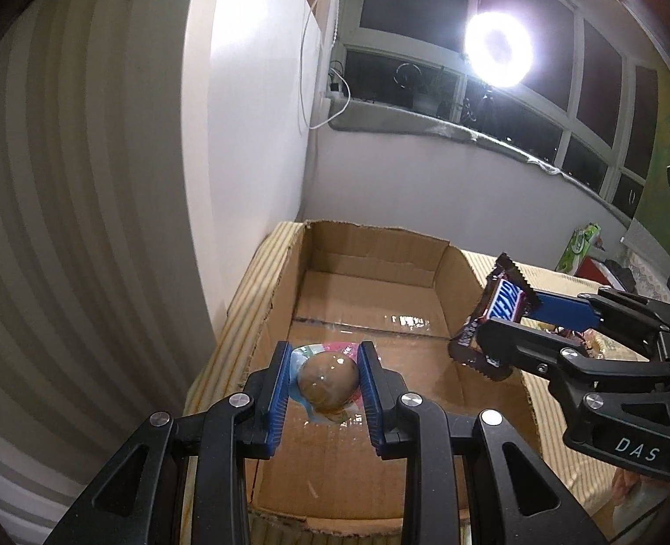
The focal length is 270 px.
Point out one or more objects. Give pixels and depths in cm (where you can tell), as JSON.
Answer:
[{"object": "round brown jelly cup", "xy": [328, 378], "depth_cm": 10.3}, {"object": "open cardboard box", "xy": [374, 256], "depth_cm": 28.8}, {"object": "ring light", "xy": [499, 49]}]

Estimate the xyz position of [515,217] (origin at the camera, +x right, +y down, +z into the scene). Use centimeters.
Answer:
(63.8, -19.8, 78.2)

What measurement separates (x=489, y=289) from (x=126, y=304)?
0.911 ft

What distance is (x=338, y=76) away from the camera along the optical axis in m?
1.122

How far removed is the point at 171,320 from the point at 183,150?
14.3 cm

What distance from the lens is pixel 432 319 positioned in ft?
0.848

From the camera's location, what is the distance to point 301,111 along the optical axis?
19.10 inches

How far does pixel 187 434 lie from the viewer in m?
0.062

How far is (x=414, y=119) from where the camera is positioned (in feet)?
2.094

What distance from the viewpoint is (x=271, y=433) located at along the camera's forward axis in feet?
0.222

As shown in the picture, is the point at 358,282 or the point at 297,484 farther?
the point at 358,282

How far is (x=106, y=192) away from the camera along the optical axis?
125mm

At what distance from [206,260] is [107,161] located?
10.0cm

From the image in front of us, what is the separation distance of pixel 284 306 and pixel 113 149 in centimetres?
16.7

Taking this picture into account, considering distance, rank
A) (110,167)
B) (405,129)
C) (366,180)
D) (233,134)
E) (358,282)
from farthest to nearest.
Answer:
(366,180) > (405,129) > (358,282) > (233,134) > (110,167)

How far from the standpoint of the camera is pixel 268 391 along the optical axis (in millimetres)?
81

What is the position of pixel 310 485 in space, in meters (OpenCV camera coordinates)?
(-0.014, 0.126, 0.123)

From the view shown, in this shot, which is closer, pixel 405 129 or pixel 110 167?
pixel 110 167
